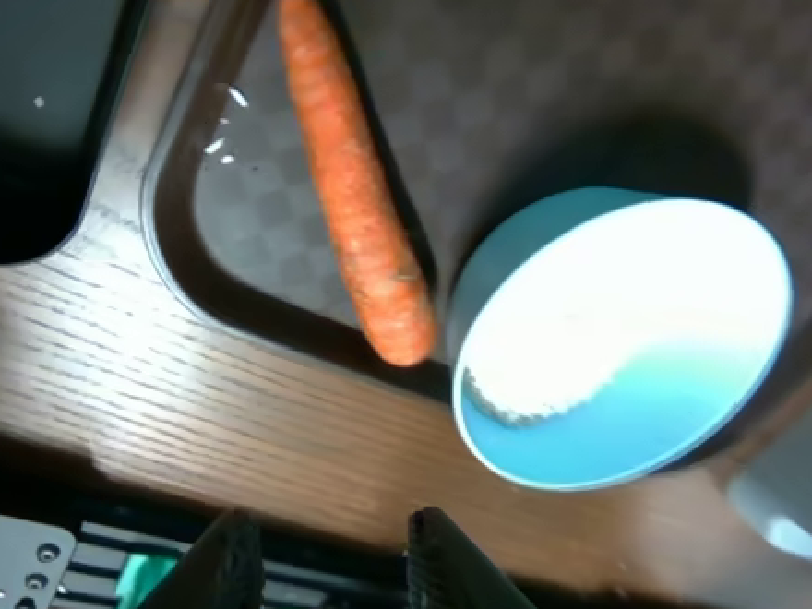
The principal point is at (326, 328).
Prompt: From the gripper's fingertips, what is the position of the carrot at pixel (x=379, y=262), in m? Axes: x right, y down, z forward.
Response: (0.018, -0.055, 0.102)

